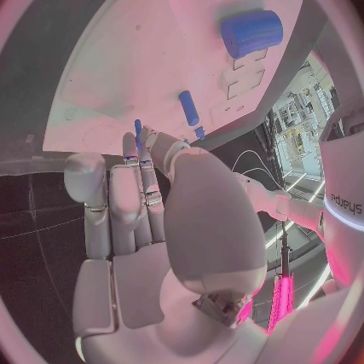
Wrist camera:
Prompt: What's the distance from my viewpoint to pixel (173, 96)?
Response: 14.6 centimetres

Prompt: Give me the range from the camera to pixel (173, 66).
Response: 9.9 centimetres

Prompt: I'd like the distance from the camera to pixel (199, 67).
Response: 11.3 centimetres

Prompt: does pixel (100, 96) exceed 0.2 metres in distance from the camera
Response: no

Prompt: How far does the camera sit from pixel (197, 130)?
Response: 28.5 centimetres

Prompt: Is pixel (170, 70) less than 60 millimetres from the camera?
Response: no

